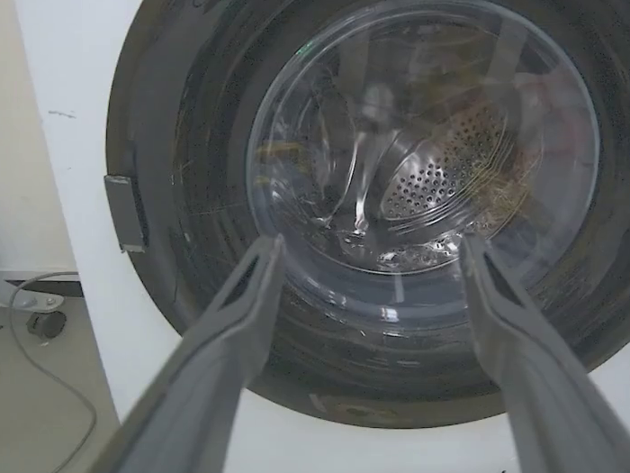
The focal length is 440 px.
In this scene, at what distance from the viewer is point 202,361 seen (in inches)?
3.04

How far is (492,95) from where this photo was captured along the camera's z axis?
0.356 meters

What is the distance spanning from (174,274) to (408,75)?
253 millimetres

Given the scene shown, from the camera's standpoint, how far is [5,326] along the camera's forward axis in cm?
101.5

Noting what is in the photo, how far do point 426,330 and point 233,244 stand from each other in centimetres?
20.3

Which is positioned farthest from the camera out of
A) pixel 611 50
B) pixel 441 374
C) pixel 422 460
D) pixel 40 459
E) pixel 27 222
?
pixel 27 222

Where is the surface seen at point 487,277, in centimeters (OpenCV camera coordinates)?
(3.3, 0.8, 8.1)

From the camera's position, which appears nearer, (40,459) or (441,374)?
(441,374)

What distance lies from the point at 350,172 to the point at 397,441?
32.4cm

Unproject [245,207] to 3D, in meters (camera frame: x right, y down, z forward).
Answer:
(-0.060, -0.025, 0.388)

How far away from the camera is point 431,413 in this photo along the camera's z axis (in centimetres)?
43.7

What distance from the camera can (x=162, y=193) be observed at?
35.2cm

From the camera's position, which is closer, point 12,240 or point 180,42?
point 180,42

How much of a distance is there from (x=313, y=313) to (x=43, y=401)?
2.107ft

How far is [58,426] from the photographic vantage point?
771mm

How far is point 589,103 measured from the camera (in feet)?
1.052

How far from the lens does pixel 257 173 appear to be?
1.258ft

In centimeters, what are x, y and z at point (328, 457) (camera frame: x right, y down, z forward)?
(1.6, 26.0, 52.7)

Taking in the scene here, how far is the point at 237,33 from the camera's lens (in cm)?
30.3

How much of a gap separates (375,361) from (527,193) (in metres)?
0.221

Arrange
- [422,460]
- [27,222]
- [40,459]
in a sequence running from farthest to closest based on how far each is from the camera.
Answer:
[27,222]
[40,459]
[422,460]

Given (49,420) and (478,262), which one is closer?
(478,262)

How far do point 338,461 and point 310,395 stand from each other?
0.150m
